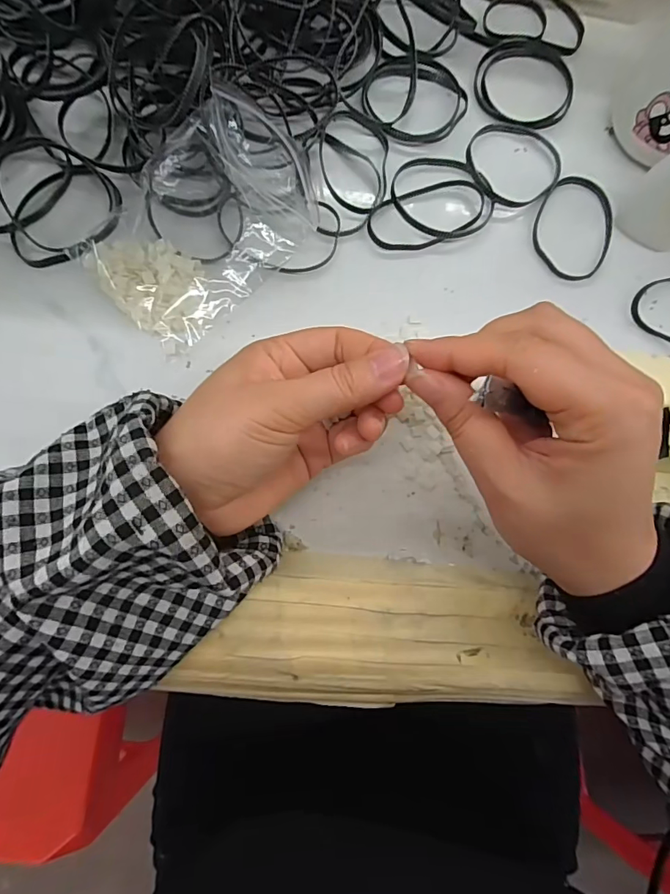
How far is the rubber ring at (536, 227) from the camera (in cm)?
28.4
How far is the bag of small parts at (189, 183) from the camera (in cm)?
25.4
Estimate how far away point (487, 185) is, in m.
0.282
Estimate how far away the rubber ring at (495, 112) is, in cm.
29.6
